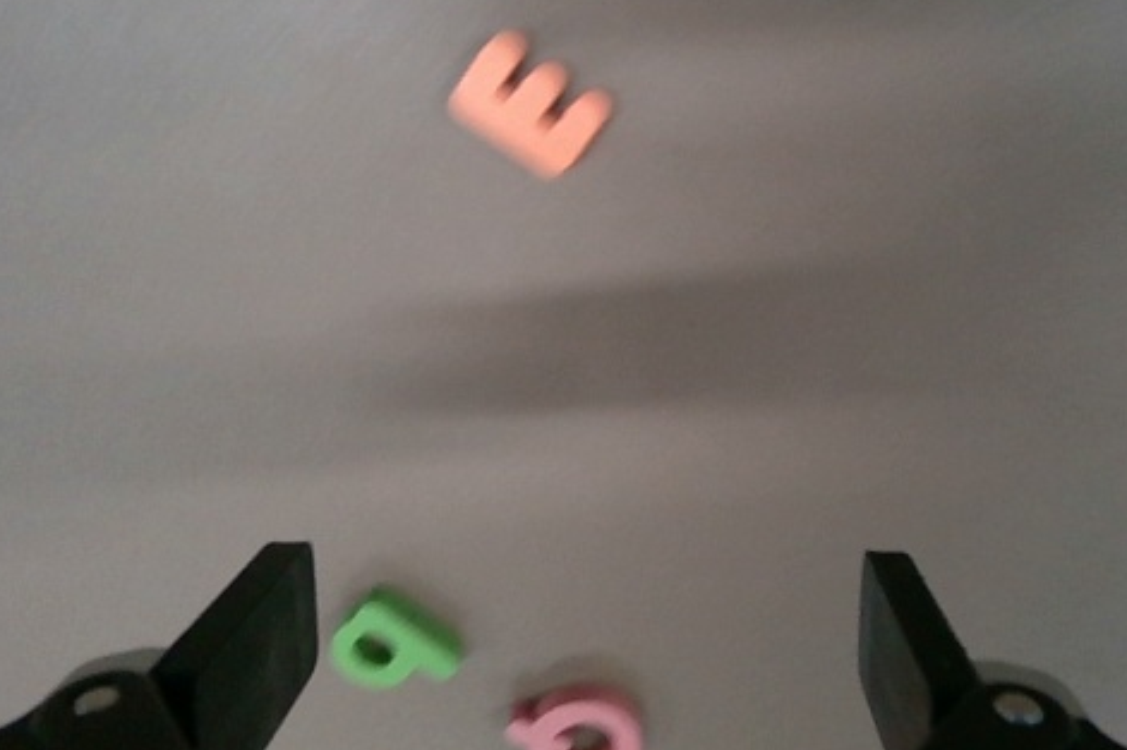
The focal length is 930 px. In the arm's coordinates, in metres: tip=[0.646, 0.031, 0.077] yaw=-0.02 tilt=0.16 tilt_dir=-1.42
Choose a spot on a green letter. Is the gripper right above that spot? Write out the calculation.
Green letter: pixel (392, 643)
Going straight down, the gripper lands at: (599, 407)
Error right in the image ~ -0.061 m
Error up in the image ~ -0.072 m
Image right, in the arm's axes = (cos(yaw), sin(yaw)) = (cos(-0.02), sin(-0.02)) = (1.000, -0.020)
Image up, in the arm's axes = (-sin(yaw), cos(yaw)) = (0.020, 1.000)
Move = error right * image right + error up * image up = -0.061 * (1.000, -0.020) + (-0.072) * (0.020, 1.000) = (-0.062, -0.071) m
New position = tip + move = (0.646, 0.031) + (-0.062, -0.071) = (0.584, -0.040) m
Distance to move = sqrt((-0.062)**2 + (-0.071)**2) = 0.094 m
Lined up (within 0.02 m)? 0.094 >= 0.02, so no
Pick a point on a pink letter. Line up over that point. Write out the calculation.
Pink letter: pixel (576, 736)
Going straight down, the gripper lands at: (599, 407)
Error right in the image ~ -0.010 m
Error up in the image ~ -0.105 m
Image right, in the arm's axes = (cos(yaw), sin(yaw)) = (cos(-0.02), sin(-0.02)) = (1.000, -0.020)
Image up, in the arm's axes = (-sin(yaw), cos(yaw)) = (0.020, 1.000)
Move = error right * image right + error up * image up = -0.010 * (1.000, -0.020) + (-0.105) * (0.020, 1.000) = (-0.012, -0.105) m
New position = tip + move = (0.646, 0.031) + (-0.012, -0.105) = (0.634, -0.074) m
Distance to move = sqrt((-0.012)**2 + (-0.105)**2) = 0.106 m
Lined up before the move (within 0.02 m)? 0.106 >= 0.02, so no
